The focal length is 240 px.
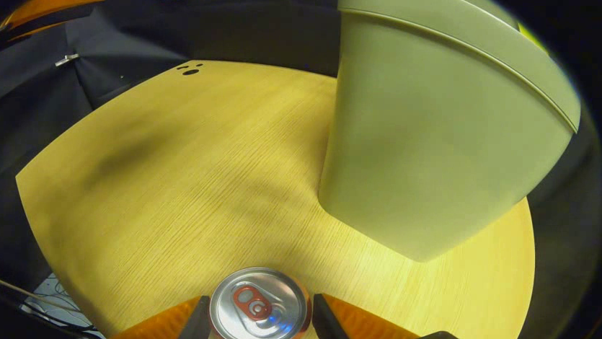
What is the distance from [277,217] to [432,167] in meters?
0.175

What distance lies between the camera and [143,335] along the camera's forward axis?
6.4 centimetres

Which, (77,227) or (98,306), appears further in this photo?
(77,227)

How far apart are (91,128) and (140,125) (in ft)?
0.606

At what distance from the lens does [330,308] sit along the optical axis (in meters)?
0.117

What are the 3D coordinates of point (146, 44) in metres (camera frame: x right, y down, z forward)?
(-0.539, -0.591, 0.627)

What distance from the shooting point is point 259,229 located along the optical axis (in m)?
0.243

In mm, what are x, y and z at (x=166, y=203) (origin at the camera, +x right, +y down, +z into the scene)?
(-168, 45, 255)

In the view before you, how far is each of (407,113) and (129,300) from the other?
31.0 centimetres

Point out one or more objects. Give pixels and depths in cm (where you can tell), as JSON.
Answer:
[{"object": "pop can", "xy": [259, 308]}, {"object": "bench", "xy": [171, 196], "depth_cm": 26.4}, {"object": "green bin", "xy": [430, 138], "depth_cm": 13.8}]

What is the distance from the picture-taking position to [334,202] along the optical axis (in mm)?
247

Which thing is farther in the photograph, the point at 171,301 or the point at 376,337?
the point at 171,301

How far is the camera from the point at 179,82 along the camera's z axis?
0.562 m

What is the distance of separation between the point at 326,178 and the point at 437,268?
18.3 cm

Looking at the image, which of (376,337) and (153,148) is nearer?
(376,337)

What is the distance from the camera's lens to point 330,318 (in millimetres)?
104

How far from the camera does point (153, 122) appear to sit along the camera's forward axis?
1.305ft

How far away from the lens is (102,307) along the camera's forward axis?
0.137 m
